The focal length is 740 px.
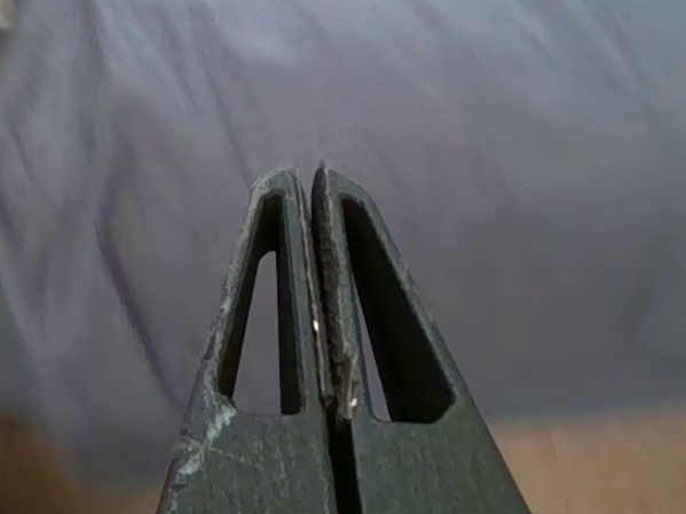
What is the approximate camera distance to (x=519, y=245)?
14.05 inches

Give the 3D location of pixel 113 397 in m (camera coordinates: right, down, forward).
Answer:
(-0.123, 0.075, 0.384)

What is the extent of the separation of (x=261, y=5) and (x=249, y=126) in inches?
2.43

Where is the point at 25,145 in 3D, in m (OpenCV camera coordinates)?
(-0.149, -0.052, 0.326)

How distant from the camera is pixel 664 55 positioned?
367mm

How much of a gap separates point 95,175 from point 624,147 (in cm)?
24.7

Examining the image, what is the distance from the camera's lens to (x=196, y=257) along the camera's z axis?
35.7 centimetres

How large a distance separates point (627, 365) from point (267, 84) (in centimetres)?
22.2

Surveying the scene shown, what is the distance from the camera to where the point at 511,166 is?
0.352 m

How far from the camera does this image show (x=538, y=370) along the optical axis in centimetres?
38.0

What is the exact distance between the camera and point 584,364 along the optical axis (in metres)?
0.380

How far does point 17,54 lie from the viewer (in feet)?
1.074

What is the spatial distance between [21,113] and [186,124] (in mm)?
78

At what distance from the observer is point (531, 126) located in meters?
0.353

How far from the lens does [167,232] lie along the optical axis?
351 millimetres

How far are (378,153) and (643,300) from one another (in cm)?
14.2

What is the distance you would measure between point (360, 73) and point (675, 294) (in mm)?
181

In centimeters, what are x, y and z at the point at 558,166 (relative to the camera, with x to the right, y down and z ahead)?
(9.7, -4.2, 35.3)
